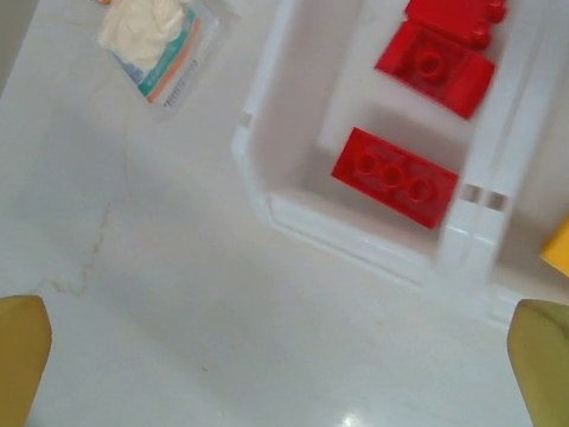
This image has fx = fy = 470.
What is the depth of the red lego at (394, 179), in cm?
26.0
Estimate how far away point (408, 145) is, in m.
0.274
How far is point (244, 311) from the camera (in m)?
0.315
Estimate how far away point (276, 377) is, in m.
0.300
